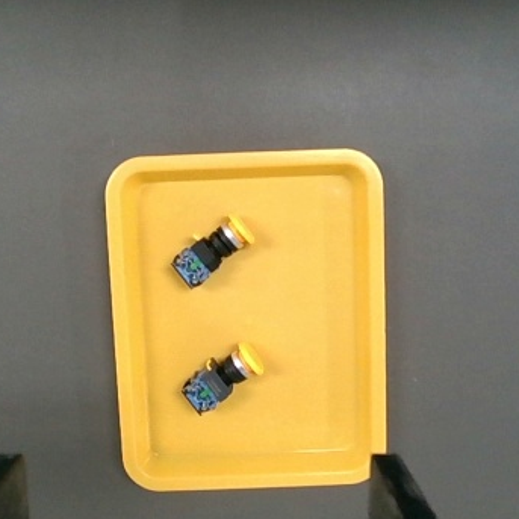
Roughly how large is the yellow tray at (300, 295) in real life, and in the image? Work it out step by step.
Real size ≈ 33.2 cm
Opposite edges: (242, 152), (254, 487)
Size in pixels = √((254 − 242)² + (487 − 152)²) = 335 px
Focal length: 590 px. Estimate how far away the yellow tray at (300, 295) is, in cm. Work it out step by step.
Depth = focal length × real size / size in pixels = 590 × 33.2 / 335 = 58.5 cm
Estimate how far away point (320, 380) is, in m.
0.606
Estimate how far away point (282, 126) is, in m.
0.581
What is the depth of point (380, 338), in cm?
57.7
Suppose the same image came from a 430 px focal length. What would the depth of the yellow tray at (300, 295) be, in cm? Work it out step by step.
Depth = focal length × real size / size in pixels = 430 × 33.2 / 335 = 42.6 cm
